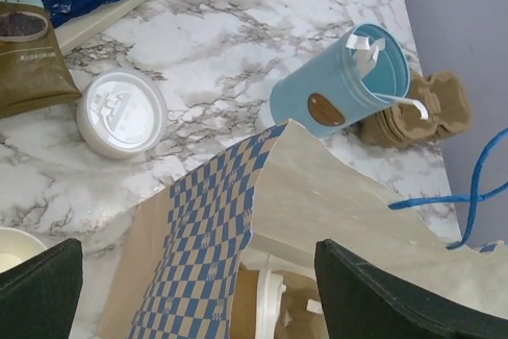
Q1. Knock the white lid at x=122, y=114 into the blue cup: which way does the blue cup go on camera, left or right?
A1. right

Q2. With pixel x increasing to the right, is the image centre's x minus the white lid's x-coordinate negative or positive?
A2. positive

